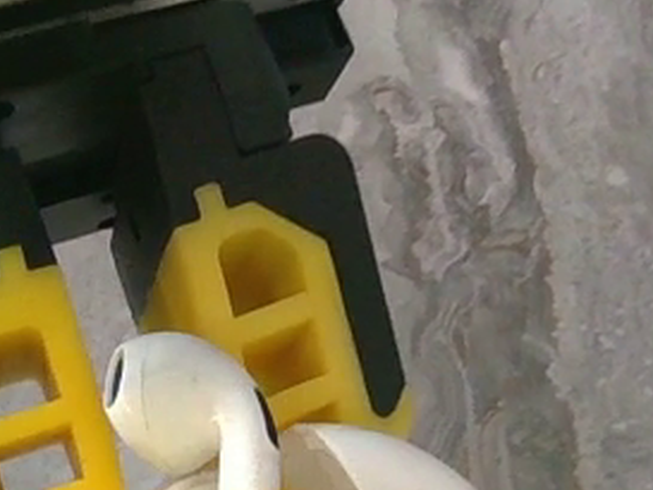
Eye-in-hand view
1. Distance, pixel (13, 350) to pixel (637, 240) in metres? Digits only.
0.32
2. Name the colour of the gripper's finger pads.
Yellow
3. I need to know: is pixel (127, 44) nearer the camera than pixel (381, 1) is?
yes
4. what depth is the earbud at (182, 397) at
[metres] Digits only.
0.10
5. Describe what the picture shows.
A black gripper with yellow slotted fingers is positioned by a white earbud and another smooth white object, above a grey stone-like surface.
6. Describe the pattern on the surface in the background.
It has a marbled, stone-like pattern with wavy veins in grey and brownish tones.
